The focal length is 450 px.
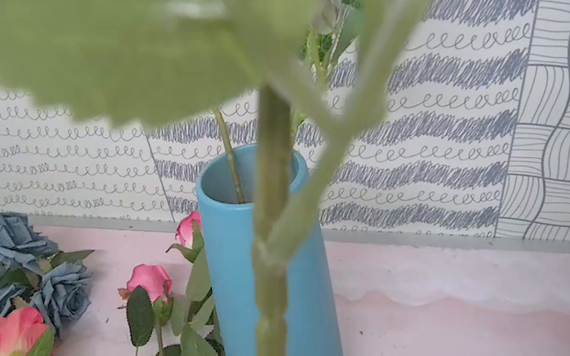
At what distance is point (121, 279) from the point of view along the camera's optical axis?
1.747 ft

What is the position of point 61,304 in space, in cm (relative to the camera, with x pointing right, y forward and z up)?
(-23.9, 46.2, -12.7)

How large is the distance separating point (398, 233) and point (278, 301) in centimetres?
50.5

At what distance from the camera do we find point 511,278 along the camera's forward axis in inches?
18.32

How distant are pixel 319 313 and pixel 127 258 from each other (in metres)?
0.337

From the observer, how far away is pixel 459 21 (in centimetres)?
41.9

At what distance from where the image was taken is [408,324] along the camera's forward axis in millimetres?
437

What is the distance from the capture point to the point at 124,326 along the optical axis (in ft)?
1.556

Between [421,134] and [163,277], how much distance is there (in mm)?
308

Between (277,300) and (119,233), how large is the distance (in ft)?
1.896

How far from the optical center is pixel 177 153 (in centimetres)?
56.6

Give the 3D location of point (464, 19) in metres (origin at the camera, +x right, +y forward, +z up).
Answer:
(0.158, 0.418, 0.131)

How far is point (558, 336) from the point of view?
0.409 metres

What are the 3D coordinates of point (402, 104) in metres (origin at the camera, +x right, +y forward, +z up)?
(0.118, 0.470, 0.068)

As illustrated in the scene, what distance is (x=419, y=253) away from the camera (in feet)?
1.671

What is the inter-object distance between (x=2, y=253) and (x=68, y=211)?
0.231 meters

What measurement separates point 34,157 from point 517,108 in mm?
604

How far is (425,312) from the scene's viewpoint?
1.462ft
